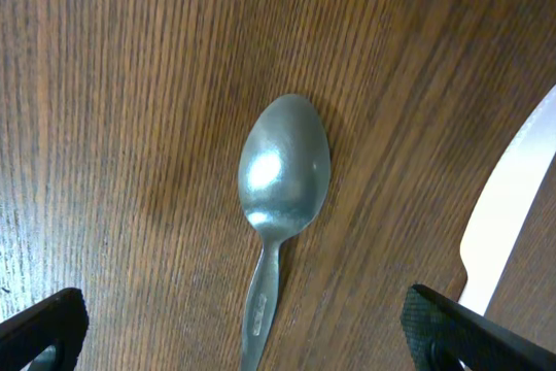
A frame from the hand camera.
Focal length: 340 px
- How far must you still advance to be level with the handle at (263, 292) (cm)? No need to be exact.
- 2 cm
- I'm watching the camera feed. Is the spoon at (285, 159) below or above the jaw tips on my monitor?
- above
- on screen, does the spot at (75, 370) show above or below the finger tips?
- below
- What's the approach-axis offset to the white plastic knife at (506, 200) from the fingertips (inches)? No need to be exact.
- 2 in
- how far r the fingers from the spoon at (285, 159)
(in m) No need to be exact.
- 0.04 m
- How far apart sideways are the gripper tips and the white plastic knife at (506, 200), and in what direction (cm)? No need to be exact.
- 10 cm to the right
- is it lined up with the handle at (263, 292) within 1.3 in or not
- yes
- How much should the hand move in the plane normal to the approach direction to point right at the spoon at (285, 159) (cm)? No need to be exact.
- 1 cm to the right / 4 cm up
